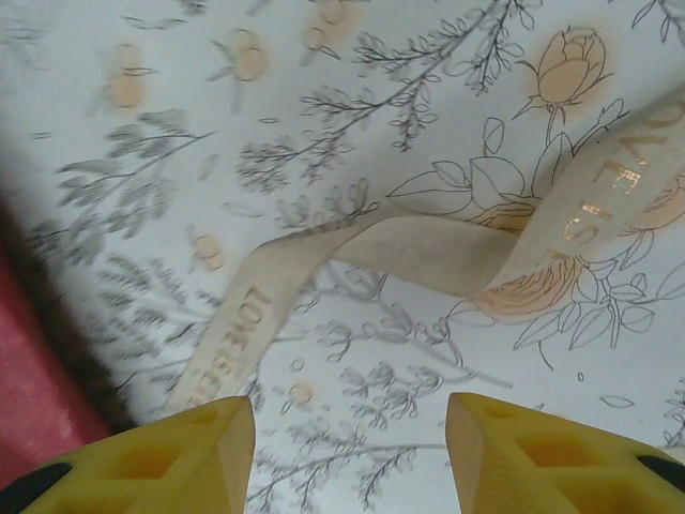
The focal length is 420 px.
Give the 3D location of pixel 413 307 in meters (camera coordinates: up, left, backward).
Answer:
(-0.018, -0.024, -0.145)

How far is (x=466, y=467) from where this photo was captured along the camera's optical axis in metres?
0.082

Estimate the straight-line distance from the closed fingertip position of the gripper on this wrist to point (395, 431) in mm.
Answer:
81

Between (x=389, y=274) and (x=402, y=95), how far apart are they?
0.057 meters

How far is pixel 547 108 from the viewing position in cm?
11.5

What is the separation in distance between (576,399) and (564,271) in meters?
0.048

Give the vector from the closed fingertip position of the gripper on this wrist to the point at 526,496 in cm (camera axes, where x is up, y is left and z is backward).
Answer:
(0.3, -2.4, 3.7)

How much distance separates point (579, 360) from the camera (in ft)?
0.452

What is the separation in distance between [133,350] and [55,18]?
0.129 m

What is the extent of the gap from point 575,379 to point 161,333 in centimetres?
16.0

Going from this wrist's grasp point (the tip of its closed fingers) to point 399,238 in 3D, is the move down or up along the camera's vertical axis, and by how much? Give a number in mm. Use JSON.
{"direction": "up", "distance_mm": 42}

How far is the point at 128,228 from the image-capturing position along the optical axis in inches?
6.37

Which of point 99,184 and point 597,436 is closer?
point 597,436

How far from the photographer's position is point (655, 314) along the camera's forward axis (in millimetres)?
127

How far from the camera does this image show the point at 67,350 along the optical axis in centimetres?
19.3

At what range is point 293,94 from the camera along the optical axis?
0.428 ft

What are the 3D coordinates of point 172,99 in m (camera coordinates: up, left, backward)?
(0.053, 0.058, -0.140)

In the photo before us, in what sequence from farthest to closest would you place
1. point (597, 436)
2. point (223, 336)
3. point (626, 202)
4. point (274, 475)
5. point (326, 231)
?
point (274, 475), point (223, 336), point (326, 231), point (626, 202), point (597, 436)

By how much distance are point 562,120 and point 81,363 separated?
21.8cm

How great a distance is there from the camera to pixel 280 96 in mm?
131

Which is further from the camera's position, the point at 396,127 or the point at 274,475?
the point at 274,475

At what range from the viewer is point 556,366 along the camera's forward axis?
0.461ft

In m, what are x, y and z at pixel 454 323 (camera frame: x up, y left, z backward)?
(-0.023, -0.037, -0.144)

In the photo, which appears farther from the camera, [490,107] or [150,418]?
[150,418]

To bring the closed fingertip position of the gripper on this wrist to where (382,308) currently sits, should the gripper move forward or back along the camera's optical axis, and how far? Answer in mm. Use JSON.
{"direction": "forward", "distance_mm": 55}

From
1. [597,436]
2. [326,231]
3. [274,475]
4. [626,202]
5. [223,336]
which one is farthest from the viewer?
[274,475]

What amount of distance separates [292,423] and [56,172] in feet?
0.453
